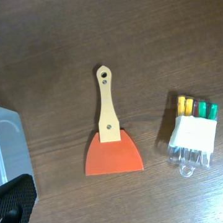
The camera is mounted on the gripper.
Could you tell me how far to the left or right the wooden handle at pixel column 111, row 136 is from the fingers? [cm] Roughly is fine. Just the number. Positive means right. -3
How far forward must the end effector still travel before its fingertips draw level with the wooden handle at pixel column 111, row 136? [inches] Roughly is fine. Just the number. 8
